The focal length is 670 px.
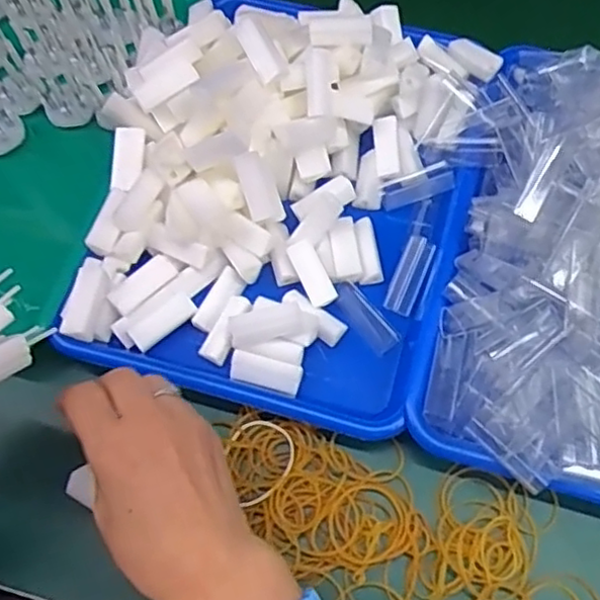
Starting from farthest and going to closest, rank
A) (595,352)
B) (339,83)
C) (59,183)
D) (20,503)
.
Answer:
(59,183)
(339,83)
(20,503)
(595,352)

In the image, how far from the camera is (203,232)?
1.456 ft

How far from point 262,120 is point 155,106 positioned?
0.252 ft

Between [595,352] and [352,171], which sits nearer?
[595,352]

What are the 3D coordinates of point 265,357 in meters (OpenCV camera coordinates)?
(-0.022, 0.037, 0.433)

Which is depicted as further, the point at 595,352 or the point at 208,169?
the point at 208,169

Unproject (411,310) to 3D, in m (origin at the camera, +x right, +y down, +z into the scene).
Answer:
(0.076, 0.007, 0.451)

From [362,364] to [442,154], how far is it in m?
0.17

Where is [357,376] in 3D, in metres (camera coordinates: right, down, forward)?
(0.038, 0.051, 0.443)

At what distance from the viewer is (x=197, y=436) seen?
351mm

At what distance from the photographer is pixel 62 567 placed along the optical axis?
412mm

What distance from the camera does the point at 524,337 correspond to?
38.9 cm

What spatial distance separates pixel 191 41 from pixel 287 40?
7.1 cm

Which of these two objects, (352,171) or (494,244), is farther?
(352,171)

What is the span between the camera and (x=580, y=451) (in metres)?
0.38

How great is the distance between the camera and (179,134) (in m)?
0.48

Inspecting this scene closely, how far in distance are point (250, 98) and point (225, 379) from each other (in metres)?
0.19

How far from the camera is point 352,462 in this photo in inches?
16.56

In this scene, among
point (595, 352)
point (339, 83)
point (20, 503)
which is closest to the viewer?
point (595, 352)

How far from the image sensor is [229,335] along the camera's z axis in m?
0.43

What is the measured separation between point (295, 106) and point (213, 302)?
0.16 m

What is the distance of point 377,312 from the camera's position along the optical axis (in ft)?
1.48

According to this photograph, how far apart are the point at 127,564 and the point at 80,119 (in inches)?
14.03
